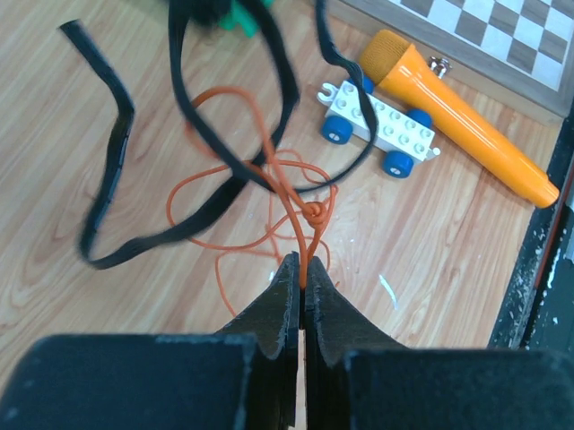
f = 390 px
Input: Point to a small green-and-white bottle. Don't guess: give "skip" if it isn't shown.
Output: skip
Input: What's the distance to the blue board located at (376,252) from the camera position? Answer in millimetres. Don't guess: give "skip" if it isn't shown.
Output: skip
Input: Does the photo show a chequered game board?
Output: Yes
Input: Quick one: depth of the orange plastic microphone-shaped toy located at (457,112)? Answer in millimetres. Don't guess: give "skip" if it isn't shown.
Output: Roughly 346 millimeters
